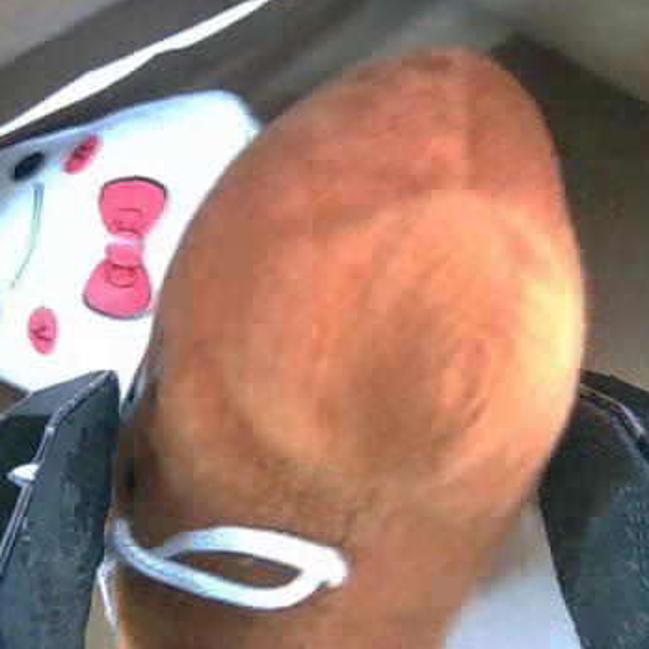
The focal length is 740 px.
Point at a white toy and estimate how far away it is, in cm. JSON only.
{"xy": [77, 244], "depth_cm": 14.3}
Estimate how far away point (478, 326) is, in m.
0.069
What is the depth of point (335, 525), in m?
0.073
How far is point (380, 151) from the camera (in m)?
0.076
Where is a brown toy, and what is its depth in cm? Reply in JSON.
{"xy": [367, 423], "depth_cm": 7.0}
